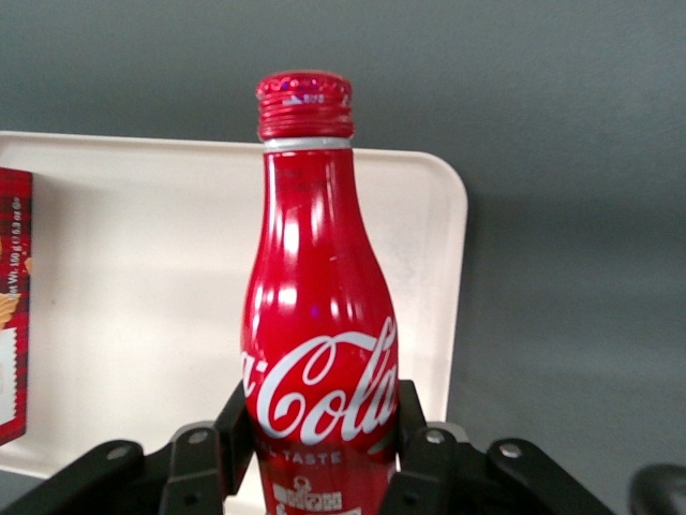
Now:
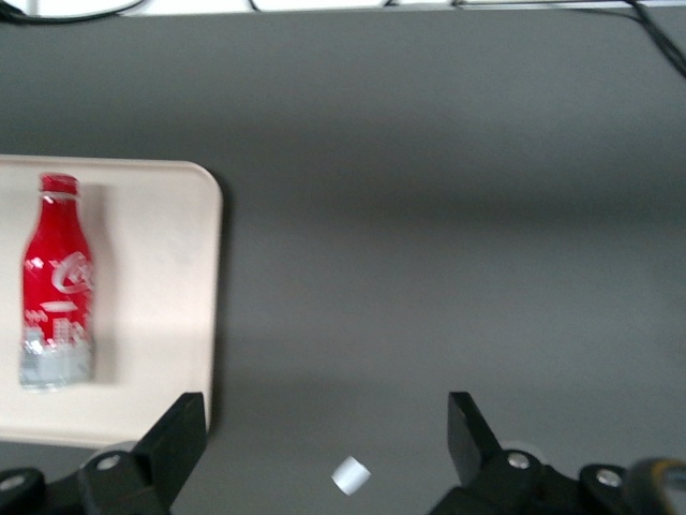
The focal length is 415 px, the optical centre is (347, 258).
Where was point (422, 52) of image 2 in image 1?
out of view
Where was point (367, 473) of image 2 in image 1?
out of view
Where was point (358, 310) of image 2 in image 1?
[668, 377]
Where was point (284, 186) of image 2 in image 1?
[558, 189]
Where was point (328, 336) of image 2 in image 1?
[617, 410]
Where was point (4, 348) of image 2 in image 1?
[164, 388]
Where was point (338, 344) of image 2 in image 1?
[632, 423]
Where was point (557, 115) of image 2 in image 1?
out of view
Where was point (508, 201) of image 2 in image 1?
out of view
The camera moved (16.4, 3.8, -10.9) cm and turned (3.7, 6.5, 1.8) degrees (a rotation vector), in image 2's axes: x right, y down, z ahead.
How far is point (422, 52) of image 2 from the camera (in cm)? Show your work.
Same point in image 1: out of view, so can't triangulate
Depth by eye ≈ 39.1 cm
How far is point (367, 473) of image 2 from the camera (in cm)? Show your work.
Same point in image 1: out of view, so can't triangulate
Depth by eye ≈ 37.5 cm
